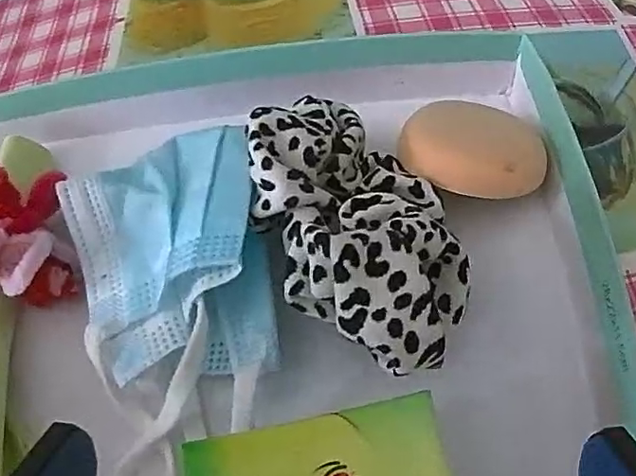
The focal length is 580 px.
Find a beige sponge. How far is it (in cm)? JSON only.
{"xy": [475, 149], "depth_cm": 17.0}
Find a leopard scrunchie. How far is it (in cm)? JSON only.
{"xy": [361, 235], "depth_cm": 13.4}
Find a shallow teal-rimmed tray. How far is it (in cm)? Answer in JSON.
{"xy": [598, 254], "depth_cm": 15.2}
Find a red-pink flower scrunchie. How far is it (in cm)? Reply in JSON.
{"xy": [15, 235], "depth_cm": 16.5}
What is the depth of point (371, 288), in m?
0.129
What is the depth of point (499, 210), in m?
0.187
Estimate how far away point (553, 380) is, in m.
0.156
